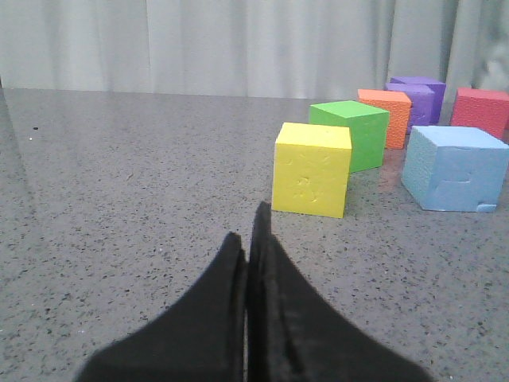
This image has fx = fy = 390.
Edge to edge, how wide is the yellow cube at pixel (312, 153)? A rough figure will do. 59 millimetres
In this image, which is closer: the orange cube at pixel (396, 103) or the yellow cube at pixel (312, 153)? The yellow cube
